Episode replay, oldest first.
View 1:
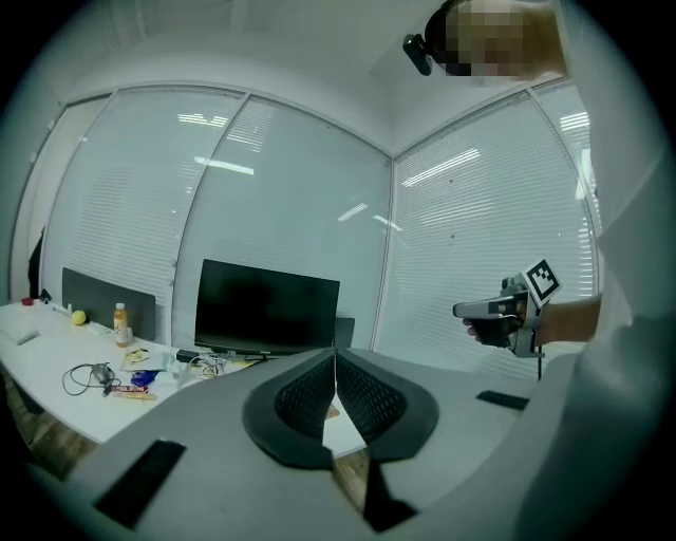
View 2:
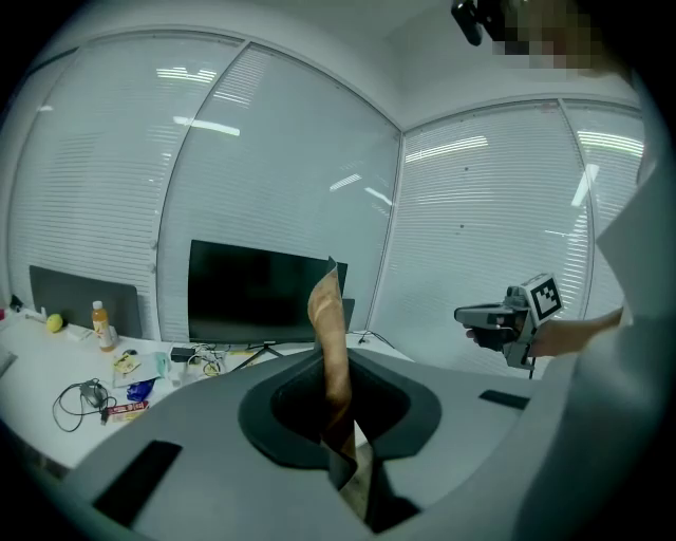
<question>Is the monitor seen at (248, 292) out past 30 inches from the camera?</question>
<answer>No.</answer>
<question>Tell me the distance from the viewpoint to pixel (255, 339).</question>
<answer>The depth is 21.0 inches.</answer>
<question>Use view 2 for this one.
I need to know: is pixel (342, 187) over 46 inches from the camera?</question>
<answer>No.</answer>
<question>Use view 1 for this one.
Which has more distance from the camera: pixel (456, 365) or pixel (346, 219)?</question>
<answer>The farther one is pixel (346, 219).</answer>
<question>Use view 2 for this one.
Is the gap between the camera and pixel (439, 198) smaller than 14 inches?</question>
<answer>No.</answer>
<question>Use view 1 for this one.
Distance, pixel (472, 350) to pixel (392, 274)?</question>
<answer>About 26.5 inches, straight-line.</answer>
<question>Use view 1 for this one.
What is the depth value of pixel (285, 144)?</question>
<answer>Roughly 31.9 inches.</answer>
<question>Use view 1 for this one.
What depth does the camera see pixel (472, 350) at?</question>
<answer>21.6 inches from the camera.</answer>
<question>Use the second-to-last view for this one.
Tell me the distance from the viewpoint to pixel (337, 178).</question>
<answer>It's roughly 38.4 inches from the lens.</answer>
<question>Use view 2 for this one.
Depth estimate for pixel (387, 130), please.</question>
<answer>Its depth is about 37.6 inches.</answer>
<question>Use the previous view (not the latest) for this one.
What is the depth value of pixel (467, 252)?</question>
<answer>Pixel (467, 252) sits about 26.0 inches away.</answer>
